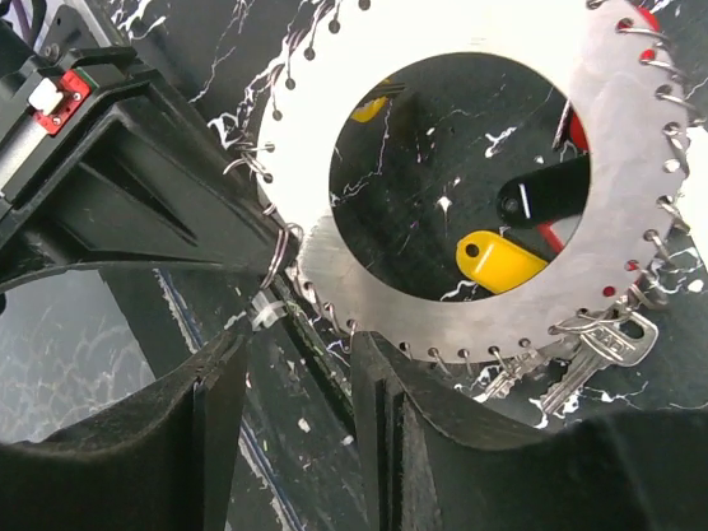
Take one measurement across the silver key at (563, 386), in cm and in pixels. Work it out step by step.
Physical span: about 3.1 cm
Opposite edges: (543, 408), (597, 353)
Span in the image = sqrt((597 - 543)^2 + (408 - 353)^2) = 77 px
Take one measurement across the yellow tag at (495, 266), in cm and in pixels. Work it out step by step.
Physical span: about 1.9 cm
Opposite edges: (484, 286), (510, 241)
Span in the image = sqrt((510 - 484)^2 + (286 - 241)^2) = 52 px
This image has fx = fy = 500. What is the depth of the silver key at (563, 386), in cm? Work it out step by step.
Distance from the camera = focal length * physical span / span in the image = 500 * 3.1 / 77 = 20.1 cm
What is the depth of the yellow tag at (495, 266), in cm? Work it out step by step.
Distance from the camera = focal length * physical span / span in the image = 500 * 1.9 / 52 = 18.3 cm
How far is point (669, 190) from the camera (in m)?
0.150
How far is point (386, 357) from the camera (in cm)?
11.9
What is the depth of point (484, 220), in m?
0.217
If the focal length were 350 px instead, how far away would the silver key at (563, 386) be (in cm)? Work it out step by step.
Distance from the camera = focal length * physical span / span in the image = 350 * 3.1 / 77 = 14.1 cm
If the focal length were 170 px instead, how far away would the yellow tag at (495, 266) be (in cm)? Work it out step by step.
Distance from the camera = focal length * physical span / span in the image = 170 * 1.9 / 52 = 6.2 cm
